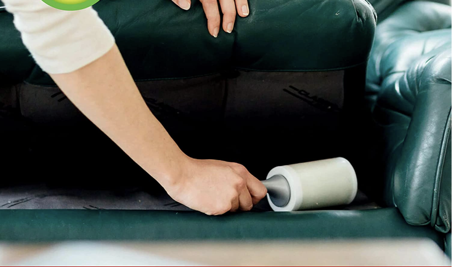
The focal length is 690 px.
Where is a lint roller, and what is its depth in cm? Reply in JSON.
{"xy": [311, 185], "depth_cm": 75.8}
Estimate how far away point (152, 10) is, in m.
0.73
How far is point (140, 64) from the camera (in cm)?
74.9
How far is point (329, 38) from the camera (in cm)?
75.4
